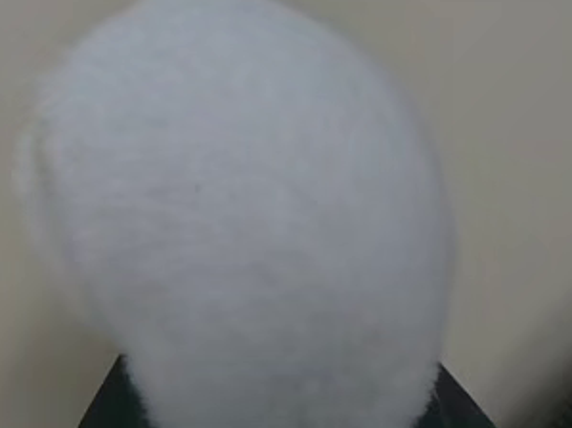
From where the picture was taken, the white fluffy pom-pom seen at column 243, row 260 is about 6.3 cm away.
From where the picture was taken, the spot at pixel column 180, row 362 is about 6.3 cm away.
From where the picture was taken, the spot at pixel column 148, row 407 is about 6.2 cm away.
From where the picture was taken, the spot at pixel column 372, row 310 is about 6.6 cm away.
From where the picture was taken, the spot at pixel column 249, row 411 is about 6.2 cm away.
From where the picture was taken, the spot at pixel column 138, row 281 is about 6.3 cm away.
